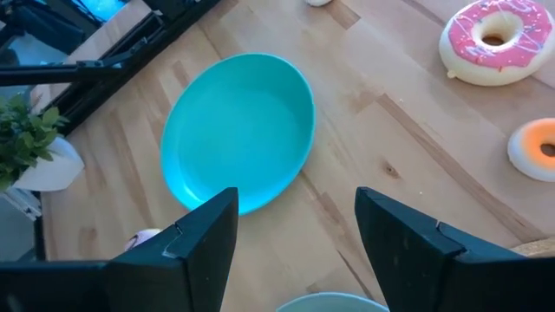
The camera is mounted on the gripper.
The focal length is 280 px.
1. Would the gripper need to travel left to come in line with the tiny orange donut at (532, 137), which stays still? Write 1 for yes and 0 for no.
0
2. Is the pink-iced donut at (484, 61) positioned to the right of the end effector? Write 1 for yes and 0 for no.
1
